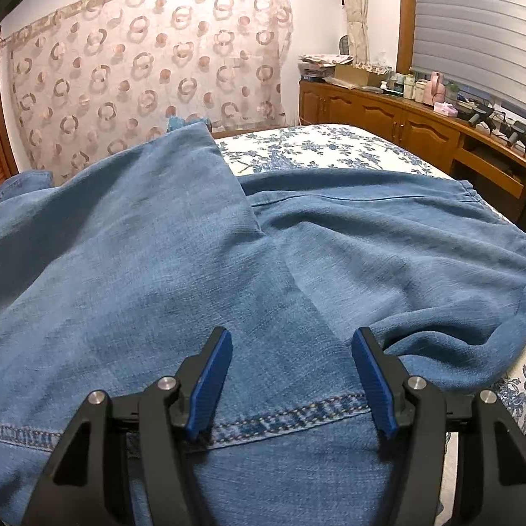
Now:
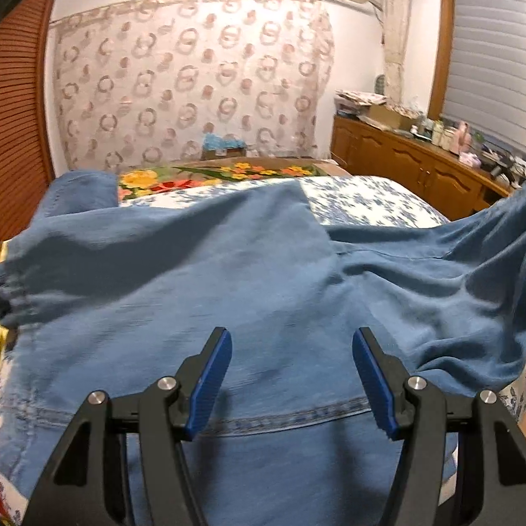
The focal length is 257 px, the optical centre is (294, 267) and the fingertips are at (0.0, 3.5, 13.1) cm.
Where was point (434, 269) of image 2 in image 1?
[399, 211]
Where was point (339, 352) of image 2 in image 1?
[252, 339]
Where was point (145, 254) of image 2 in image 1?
[32, 242]
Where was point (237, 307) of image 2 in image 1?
[122, 289]
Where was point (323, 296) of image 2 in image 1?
[224, 264]
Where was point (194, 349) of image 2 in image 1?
[70, 346]
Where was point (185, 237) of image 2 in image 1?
[70, 215]
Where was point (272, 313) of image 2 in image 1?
[152, 296]
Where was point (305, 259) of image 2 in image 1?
[203, 213]
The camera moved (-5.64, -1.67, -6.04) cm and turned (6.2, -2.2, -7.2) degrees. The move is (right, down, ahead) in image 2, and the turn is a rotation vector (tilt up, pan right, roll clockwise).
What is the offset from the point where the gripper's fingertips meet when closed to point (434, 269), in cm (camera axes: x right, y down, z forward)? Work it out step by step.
Match in image 1: (399, 211)
Lens distortion: too large to triangulate
Estimated depth ~ 26.7 cm
Right of the camera ~ 16.3 cm
Down from the camera ~ 0.2 cm
Offset = (right, down, depth) - fingertips = (16.3, 0.2, 26.7) - (0.0, 3.5, 13.1) = (16.3, -3.3, 13.6) cm
Between the fingers? no
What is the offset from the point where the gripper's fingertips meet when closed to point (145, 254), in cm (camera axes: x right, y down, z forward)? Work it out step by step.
Match in image 1: (32, 242)
Lens distortion: too large to triangulate
Estimated depth ~ 17.2 cm
Right of the camera ~ -11.3 cm
Down from the camera ~ -1.0 cm
Offset = (right, down, depth) - fingertips = (-11.3, -1.0, 17.2) - (0.0, 3.5, 13.1) = (-11.3, -4.5, 4.1) cm
Between the fingers? no
